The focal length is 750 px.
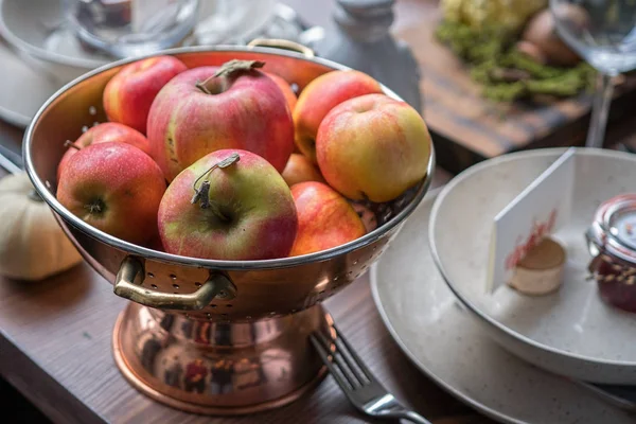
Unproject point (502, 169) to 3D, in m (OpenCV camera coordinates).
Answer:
(0.15, -0.04, 0.62)

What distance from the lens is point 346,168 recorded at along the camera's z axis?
42cm

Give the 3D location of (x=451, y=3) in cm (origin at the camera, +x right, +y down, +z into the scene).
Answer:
(16, -25, 90)

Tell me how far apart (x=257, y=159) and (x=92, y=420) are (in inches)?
7.8

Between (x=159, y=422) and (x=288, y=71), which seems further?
(x=288, y=71)

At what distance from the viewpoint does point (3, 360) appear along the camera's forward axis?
51cm

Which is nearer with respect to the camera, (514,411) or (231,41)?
(514,411)

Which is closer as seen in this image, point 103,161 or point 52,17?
point 103,161

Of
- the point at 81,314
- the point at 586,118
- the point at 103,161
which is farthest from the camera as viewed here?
the point at 586,118

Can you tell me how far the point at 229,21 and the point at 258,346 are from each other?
18.5 inches

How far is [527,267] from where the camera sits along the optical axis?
54 centimetres

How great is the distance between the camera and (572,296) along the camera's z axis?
0.55 meters

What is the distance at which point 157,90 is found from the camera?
47 cm

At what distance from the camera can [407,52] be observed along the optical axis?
690 mm

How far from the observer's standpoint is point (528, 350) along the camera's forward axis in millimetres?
434

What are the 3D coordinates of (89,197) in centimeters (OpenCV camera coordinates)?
(-12, -1, 40)

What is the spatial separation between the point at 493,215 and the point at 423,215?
58 millimetres

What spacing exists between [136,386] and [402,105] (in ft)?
0.76

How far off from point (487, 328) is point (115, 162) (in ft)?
0.77

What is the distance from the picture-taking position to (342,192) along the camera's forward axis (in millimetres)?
438

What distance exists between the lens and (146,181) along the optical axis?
402mm

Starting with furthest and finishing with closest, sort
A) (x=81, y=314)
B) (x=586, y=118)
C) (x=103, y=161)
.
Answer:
(x=586, y=118)
(x=81, y=314)
(x=103, y=161)

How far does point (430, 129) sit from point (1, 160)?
0.39 meters
